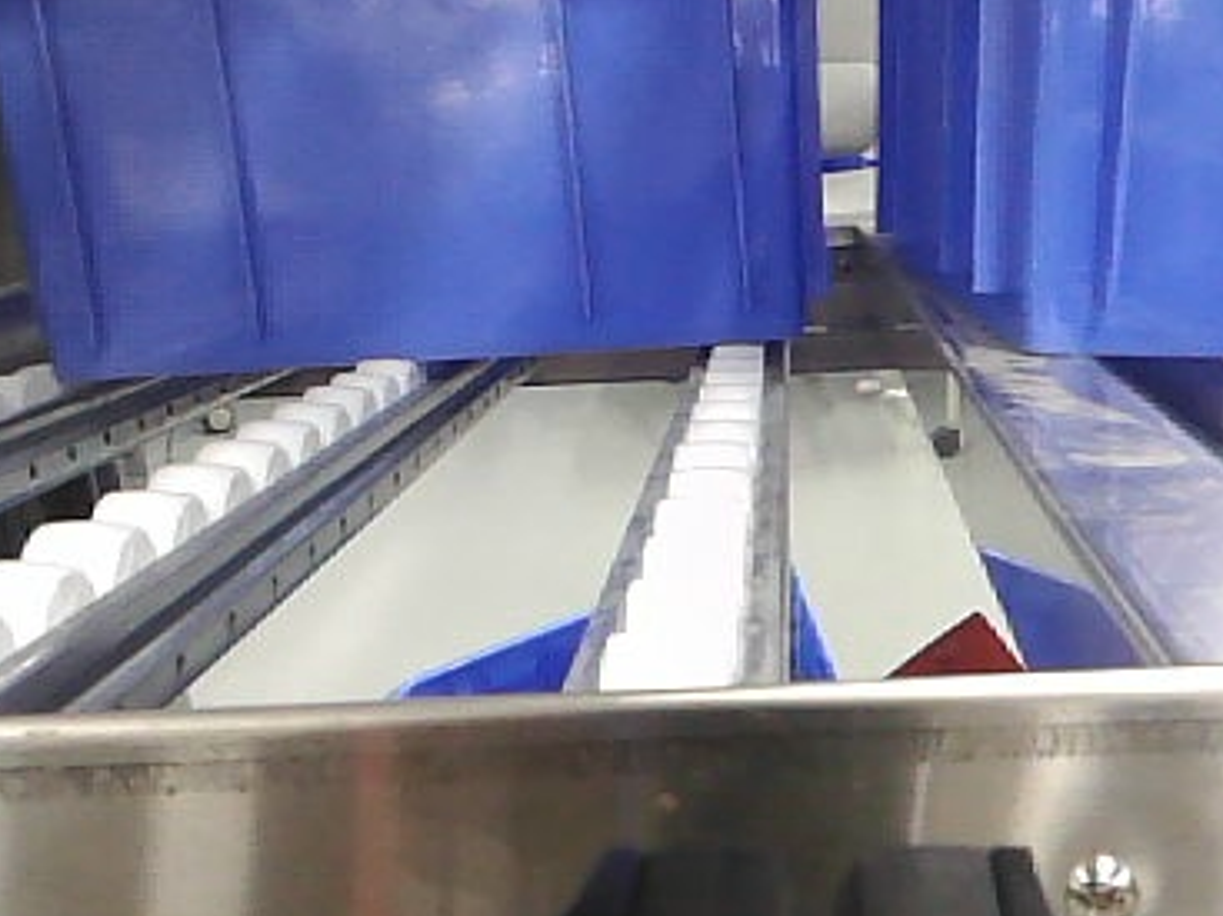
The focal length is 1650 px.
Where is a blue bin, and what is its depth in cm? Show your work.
Position in the image: (394, 138)
Edge pixels: (12, 164), (814, 119)
Size in the image = sqrt((814 - 12)^2 + (164 - 119)^2) = 803 px
Actual size ≈ 32.4 cm
Depth = focal length * actual size / size in the image = 1650 * 32.4 / 803 = 66.6 cm
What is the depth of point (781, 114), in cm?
66.9
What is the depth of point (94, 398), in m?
0.696
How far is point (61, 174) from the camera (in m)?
0.671
